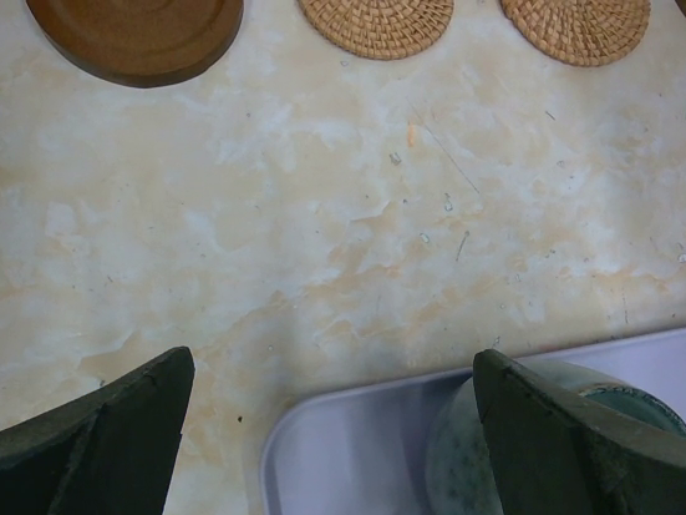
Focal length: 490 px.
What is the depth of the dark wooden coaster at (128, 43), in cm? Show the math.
Real span ≈ 8.7 cm
Edge pixels: (52, 43), (230, 43)
Span in the image = 230 − 52 = 178 px
Depth = focal length × real span ÷ span in the image = 490 × 8.7 ÷ 178 = 23.9 cm
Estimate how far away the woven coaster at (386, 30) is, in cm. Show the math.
Real span ≈ 7.5 cm
Edge pixels: (318, 29), (443, 29)
Span in the image = 443 − 318 = 125 px
Depth = focal length × real span ÷ span in the image = 490 × 7.5 ÷ 125 = 29.4 cm
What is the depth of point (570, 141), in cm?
29.2
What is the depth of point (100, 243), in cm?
23.5
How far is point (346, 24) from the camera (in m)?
0.272
